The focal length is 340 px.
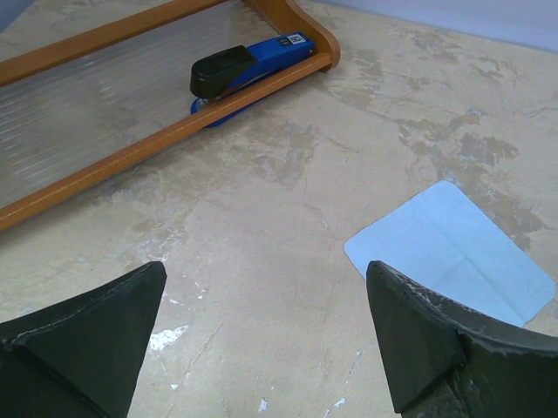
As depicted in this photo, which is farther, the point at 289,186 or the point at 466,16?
the point at 466,16

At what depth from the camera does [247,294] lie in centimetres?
27.1

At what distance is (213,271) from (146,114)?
0.616ft

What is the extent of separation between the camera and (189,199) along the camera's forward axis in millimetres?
307

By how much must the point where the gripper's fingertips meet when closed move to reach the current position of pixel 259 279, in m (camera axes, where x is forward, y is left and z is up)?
(0.129, 0.011, -0.030)

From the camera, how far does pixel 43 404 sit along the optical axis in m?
0.071

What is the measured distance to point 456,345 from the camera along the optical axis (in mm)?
75

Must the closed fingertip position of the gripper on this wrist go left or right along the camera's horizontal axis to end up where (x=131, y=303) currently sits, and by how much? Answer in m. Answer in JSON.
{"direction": "left", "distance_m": 0.043}

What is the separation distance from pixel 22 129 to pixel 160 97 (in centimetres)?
13.9

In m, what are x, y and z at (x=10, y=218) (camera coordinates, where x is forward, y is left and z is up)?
(0.264, 0.215, -0.005)

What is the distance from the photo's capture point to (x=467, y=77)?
40.3 centimetres

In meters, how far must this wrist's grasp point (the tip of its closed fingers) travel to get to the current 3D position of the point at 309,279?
0.137

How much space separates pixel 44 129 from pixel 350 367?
1.188 ft

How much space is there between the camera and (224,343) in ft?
0.830

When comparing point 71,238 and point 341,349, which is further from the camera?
point 71,238

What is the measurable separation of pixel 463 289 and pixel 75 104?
0.416m

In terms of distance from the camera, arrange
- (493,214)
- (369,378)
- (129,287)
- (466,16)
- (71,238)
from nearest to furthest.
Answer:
(129,287), (369,378), (71,238), (493,214), (466,16)

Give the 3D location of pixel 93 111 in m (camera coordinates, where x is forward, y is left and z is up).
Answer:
(0.351, 0.198, 0.106)

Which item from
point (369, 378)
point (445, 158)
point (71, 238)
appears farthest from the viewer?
point (445, 158)

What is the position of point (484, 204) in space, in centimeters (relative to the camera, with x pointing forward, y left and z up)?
(32.1, -19.2, 0.7)

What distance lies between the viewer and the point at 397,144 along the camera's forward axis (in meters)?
0.349

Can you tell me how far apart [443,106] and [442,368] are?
0.364 metres

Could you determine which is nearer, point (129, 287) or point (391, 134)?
point (129, 287)

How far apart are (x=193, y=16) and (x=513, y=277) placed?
45.7 centimetres

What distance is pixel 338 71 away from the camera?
0.395 m

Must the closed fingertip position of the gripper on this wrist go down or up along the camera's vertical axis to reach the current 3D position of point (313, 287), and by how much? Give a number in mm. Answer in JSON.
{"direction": "down", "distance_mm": 37}

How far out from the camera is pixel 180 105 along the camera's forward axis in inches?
14.14
